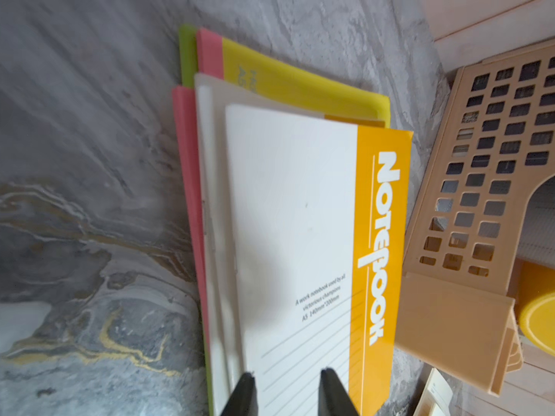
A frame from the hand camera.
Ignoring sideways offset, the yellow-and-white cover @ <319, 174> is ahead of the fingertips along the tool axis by 51mm.
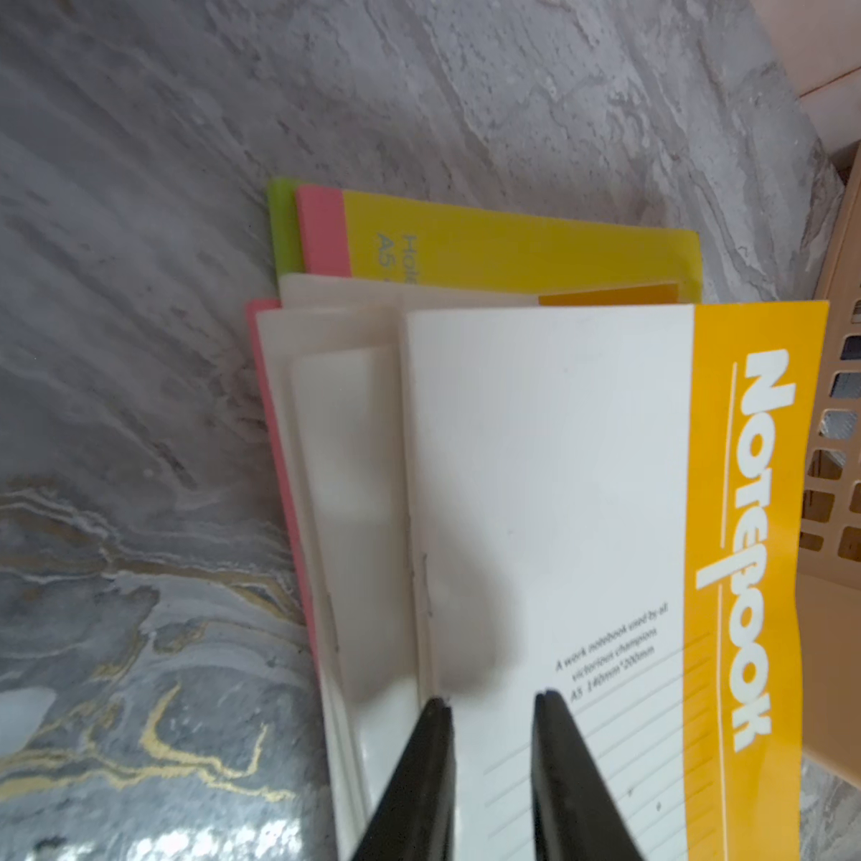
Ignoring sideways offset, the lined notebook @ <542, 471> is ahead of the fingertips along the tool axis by 29mm.
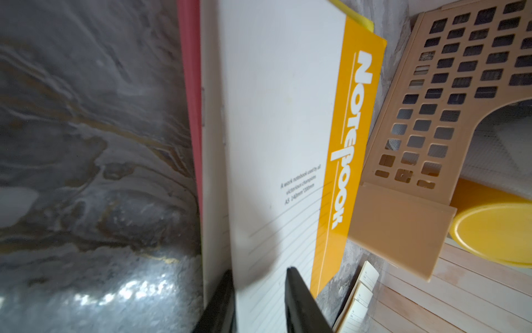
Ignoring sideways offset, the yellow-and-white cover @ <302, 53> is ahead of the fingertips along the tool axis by 30mm.
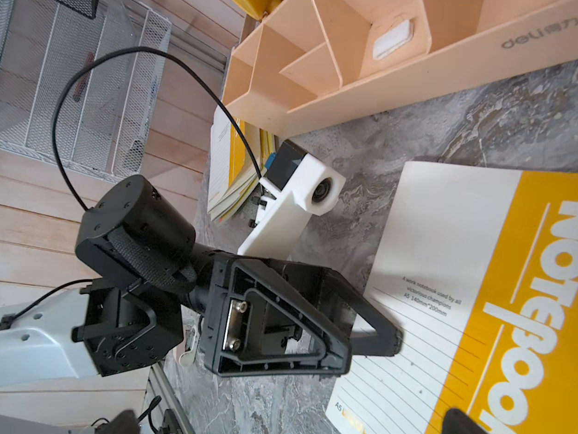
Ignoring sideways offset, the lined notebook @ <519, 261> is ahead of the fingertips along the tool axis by 90mm.
